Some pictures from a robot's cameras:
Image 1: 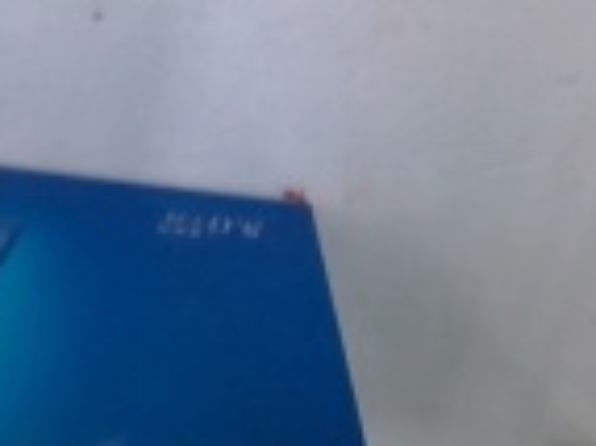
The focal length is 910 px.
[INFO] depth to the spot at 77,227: 27 centimeters
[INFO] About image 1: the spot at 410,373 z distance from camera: 36 centimeters
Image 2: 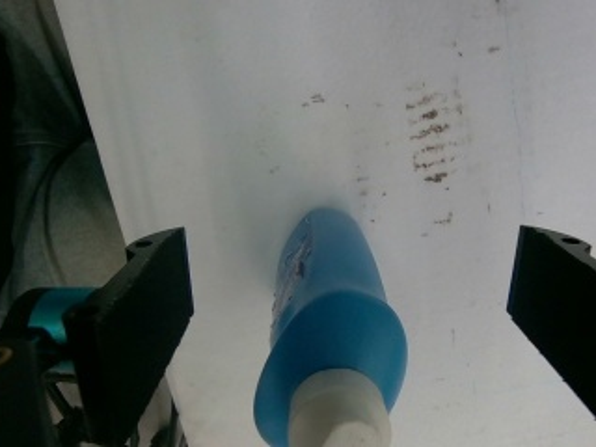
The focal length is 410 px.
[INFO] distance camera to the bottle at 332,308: 15 centimeters
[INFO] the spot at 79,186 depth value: 43 centimeters
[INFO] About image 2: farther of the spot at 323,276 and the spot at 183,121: the spot at 183,121
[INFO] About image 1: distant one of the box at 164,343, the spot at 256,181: the spot at 256,181
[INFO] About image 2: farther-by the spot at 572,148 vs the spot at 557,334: 20 centimeters
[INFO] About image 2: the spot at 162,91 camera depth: 29 centimeters
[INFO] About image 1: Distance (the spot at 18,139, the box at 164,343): 12 centimeters
